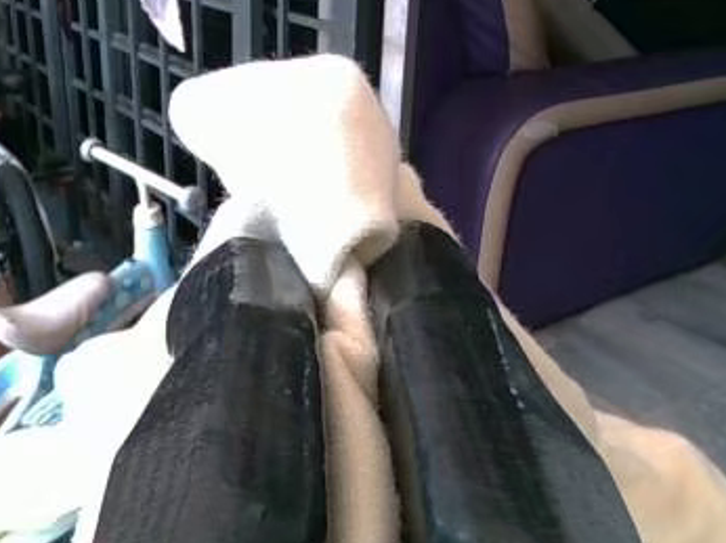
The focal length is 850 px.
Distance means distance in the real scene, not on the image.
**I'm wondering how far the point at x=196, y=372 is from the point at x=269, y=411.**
About 0.7 cm.

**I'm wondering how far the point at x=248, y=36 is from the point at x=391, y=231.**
About 119.8 cm.

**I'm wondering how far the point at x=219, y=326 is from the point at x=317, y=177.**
About 2.2 cm.

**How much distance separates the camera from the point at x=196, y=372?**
About 6.6 cm.

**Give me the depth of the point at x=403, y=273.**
About 8.0 cm.

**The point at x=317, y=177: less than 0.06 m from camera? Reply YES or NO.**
NO.

